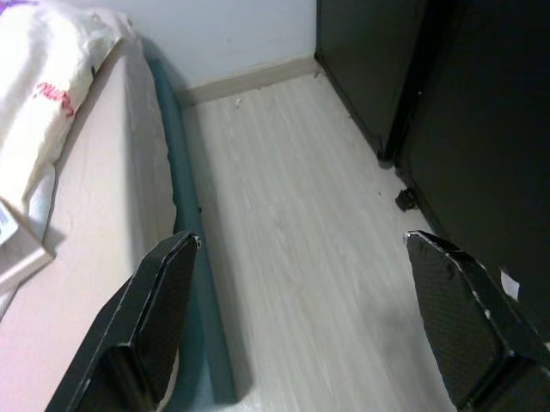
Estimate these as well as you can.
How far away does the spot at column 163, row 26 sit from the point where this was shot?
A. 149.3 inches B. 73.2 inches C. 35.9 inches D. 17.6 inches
C
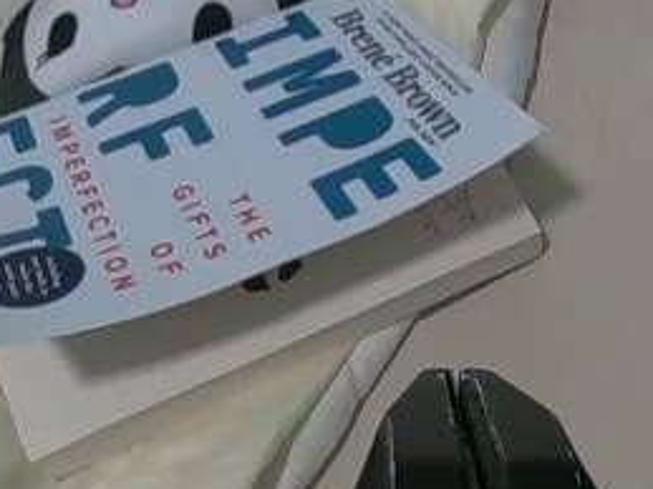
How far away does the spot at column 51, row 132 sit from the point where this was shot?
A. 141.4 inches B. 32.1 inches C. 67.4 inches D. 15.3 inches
D
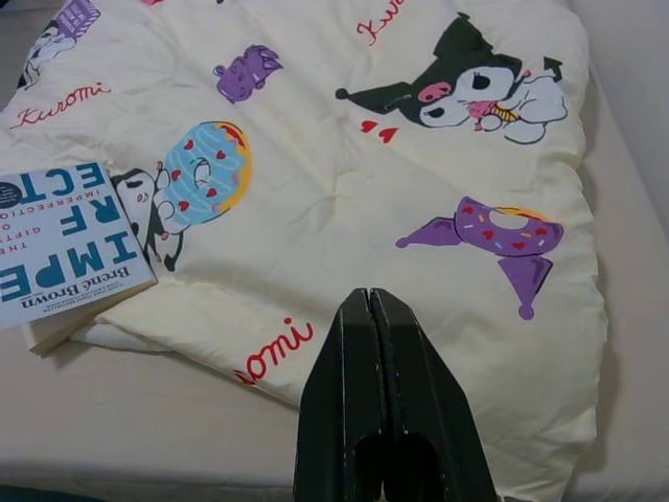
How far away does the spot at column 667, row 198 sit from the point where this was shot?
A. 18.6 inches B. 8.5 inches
A
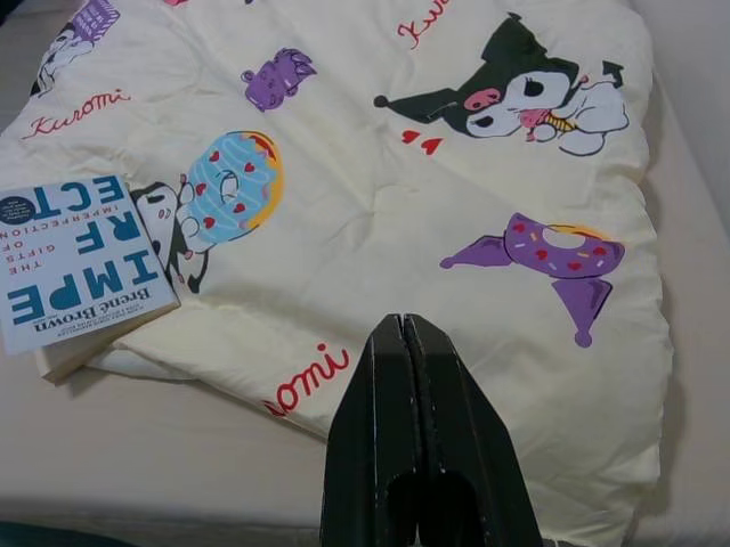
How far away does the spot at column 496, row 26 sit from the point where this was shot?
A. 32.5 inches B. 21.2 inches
B
